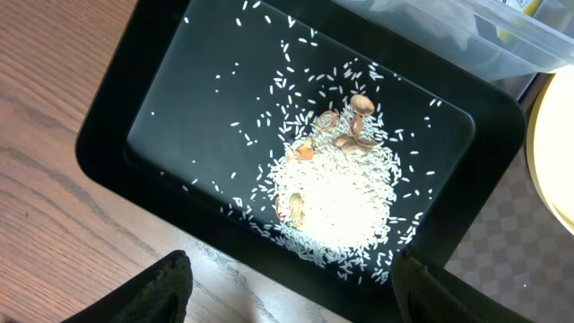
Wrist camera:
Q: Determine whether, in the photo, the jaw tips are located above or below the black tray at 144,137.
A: below
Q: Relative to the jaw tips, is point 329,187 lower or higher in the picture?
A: higher
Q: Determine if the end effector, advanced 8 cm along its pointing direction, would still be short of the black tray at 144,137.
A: yes
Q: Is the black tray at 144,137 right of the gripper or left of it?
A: left
